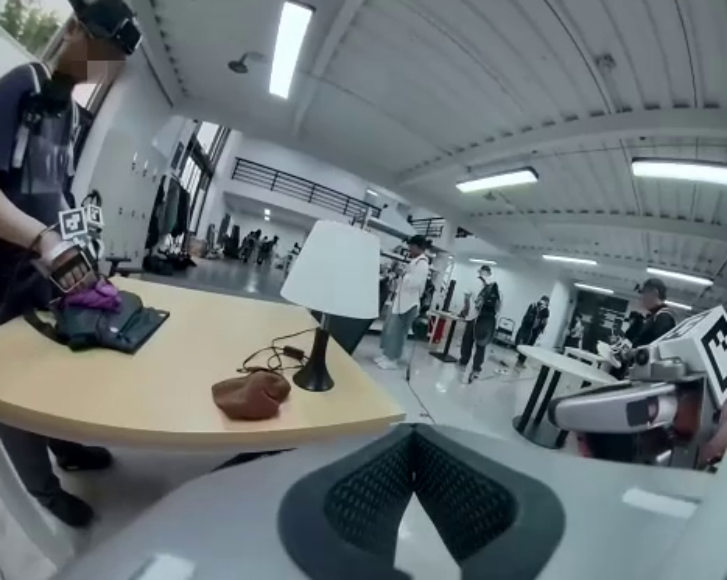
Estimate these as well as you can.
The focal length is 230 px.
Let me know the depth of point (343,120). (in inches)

113.6 inches

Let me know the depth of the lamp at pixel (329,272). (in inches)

17.8 inches

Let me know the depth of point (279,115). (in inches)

118.2 inches

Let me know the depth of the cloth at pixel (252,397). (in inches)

14.8 inches

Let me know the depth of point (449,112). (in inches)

83.1 inches

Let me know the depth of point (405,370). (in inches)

110.0 inches

